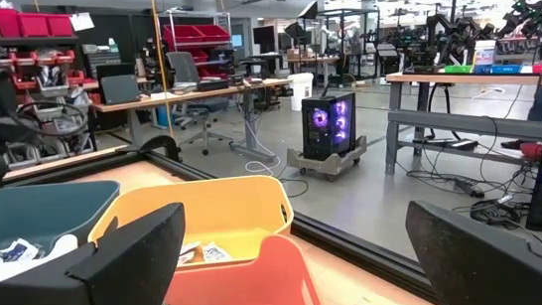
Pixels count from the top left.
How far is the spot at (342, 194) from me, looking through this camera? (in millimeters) 2087
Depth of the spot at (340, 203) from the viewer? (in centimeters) 197.0
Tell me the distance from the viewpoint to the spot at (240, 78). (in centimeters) 284.6
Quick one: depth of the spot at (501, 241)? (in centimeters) 7.4
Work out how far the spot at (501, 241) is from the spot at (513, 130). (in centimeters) 189.9
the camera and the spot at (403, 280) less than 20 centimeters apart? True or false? False.
